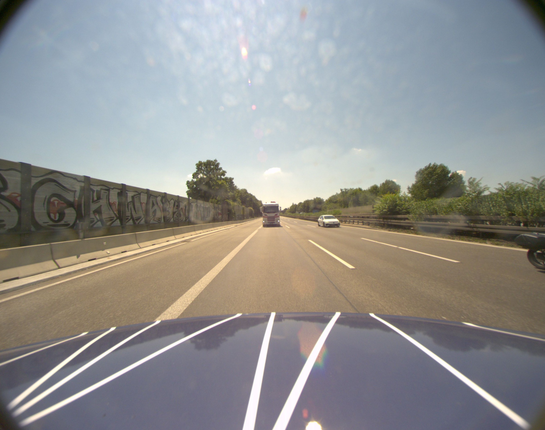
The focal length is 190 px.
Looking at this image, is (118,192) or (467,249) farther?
(118,192)

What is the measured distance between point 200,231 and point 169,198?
160 inches

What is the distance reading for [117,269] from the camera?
654cm

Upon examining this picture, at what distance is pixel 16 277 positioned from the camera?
486 cm

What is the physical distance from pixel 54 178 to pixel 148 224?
18.1 feet

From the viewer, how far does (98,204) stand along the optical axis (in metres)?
8.67

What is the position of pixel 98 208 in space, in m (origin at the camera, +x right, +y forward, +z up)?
(-7.91, 8.65, 0.37)

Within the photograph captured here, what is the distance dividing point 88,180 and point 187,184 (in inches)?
1202

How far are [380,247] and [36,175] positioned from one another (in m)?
13.9

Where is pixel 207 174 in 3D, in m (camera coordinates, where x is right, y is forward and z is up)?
(-12.13, 35.15, 7.91)

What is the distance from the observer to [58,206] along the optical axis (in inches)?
279

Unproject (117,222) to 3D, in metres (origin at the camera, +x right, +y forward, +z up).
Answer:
(-7.96, 9.73, -0.25)

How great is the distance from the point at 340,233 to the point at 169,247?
13.5 m

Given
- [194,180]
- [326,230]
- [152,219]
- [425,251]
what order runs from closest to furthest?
[425,251], [152,219], [326,230], [194,180]

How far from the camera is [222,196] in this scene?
43.4m

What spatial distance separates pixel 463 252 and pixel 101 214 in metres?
14.7

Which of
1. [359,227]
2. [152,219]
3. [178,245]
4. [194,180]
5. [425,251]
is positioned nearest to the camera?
[425,251]

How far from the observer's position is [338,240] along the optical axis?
1241 centimetres

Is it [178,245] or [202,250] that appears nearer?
[202,250]

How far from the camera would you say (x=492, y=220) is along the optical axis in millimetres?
8767

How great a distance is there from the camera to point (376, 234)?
15.6 metres

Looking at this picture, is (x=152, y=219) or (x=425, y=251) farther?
(x=152, y=219)

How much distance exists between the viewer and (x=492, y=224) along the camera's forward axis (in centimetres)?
858
